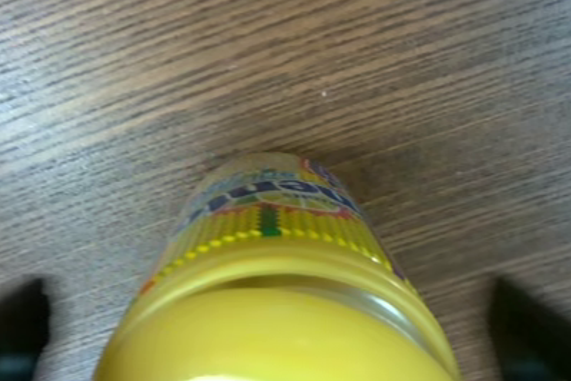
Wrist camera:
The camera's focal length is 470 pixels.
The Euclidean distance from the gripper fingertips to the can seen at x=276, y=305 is 4.1 centimeters.
